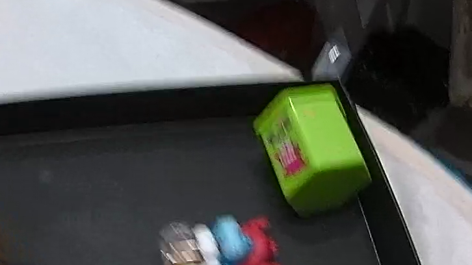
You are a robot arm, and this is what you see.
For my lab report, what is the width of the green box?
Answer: That'd be about 4.4 cm.
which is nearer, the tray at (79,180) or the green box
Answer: Looks like the green box.
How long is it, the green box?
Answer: That's around 6.9 cm.
